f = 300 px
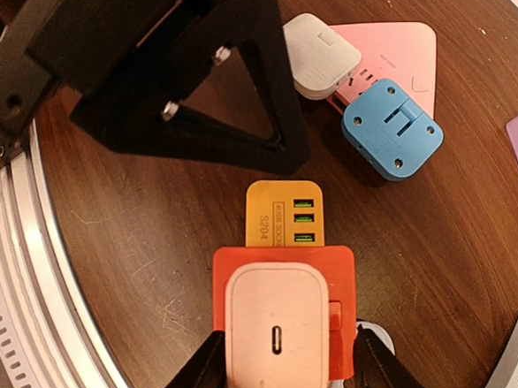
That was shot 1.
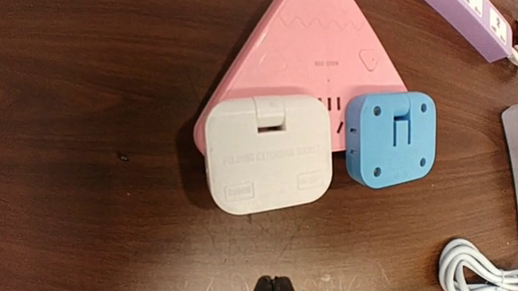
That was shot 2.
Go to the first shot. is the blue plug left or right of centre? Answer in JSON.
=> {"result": "right"}
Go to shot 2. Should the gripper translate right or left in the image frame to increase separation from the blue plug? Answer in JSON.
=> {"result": "left"}
